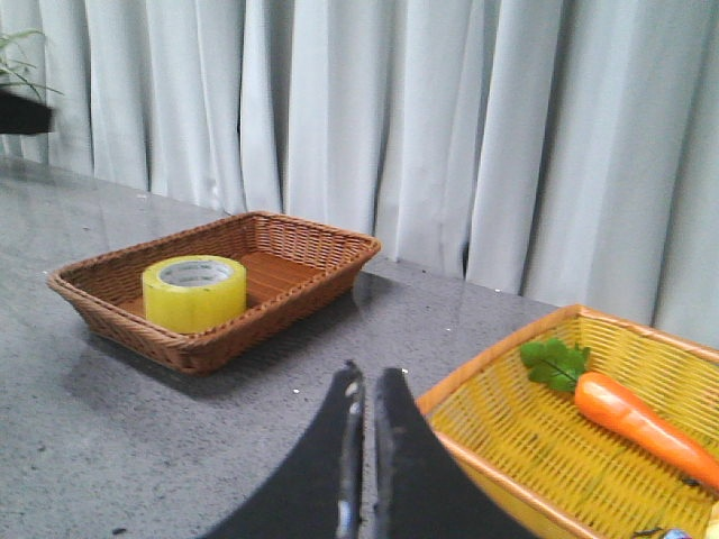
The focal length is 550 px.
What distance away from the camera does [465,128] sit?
28.09 inches

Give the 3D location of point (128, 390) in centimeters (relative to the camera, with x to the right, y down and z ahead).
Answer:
(-22.1, 12.4, 52.1)

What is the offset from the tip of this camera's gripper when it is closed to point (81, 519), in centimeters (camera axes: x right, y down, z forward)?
(-19.6, 14.9, 26.5)

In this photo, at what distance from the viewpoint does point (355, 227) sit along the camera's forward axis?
0.882m

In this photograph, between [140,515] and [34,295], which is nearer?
[140,515]

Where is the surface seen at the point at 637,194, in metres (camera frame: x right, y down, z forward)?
(0.316, -0.073, 0.641)

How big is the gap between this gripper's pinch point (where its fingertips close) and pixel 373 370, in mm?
461

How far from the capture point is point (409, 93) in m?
0.735

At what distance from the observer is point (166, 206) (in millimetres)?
1075

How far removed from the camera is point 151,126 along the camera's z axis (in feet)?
3.588

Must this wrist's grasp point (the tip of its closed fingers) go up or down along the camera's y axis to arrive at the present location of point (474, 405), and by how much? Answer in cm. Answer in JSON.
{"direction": "down", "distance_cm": 9.1}

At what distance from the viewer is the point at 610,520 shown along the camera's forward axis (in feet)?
1.289

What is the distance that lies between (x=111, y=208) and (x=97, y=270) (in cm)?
46.2

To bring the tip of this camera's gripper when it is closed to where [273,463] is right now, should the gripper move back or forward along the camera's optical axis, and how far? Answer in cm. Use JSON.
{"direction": "forward", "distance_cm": 32.4}

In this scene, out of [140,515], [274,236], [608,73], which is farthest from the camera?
[274,236]

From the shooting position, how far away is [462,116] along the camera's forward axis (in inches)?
27.94

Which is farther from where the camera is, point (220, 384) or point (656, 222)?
point (656, 222)

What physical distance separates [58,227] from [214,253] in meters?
0.350

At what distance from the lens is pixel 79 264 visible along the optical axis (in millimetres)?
618

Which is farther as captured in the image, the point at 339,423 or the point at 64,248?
the point at 64,248

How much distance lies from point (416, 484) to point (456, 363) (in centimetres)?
53.6

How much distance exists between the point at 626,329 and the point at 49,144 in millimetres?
1286

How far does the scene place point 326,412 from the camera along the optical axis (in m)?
0.092

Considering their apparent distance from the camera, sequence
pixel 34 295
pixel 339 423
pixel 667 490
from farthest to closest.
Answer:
pixel 34 295 > pixel 667 490 > pixel 339 423

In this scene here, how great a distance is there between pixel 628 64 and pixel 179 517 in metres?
0.605

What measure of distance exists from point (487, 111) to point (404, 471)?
26.42 inches

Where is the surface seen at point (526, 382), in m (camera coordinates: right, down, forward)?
(0.150, 0.115, 0.511)
